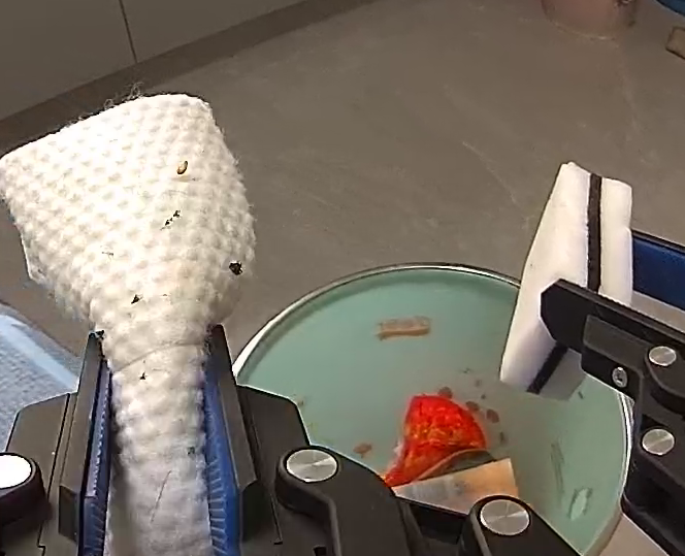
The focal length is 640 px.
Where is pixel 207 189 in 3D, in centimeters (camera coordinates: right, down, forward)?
(-2.6, -1.7, 11.9)

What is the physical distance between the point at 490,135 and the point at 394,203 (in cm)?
25.0

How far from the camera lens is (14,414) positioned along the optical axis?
0.198 meters

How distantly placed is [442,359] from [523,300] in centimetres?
23.9

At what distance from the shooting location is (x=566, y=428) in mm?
366

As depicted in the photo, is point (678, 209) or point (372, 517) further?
point (678, 209)

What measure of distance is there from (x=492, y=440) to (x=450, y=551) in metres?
0.389

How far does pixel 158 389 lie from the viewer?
0.099 metres

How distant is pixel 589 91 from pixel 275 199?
0.689m

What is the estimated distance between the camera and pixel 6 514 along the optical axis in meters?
0.067

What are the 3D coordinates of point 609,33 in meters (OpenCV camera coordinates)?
(0.652, -0.516, 1.315)

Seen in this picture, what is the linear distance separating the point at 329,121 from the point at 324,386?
2.590 feet

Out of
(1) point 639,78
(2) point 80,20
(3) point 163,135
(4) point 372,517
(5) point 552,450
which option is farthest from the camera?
(1) point 639,78

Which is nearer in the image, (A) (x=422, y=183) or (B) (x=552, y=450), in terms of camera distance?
(B) (x=552, y=450)

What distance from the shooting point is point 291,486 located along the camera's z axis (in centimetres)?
7.9

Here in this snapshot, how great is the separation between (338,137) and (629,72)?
2.246ft

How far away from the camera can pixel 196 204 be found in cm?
11.5

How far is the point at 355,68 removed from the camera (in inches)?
48.45

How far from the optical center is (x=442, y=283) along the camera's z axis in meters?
0.387

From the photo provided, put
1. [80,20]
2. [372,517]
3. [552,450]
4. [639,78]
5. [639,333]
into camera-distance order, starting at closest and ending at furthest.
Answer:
[372,517]
[639,333]
[552,450]
[80,20]
[639,78]

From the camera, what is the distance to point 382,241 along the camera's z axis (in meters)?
0.944

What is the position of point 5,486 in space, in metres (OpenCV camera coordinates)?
(-0.039, 0.027, 0.068)

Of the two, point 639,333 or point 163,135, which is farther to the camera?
point 639,333
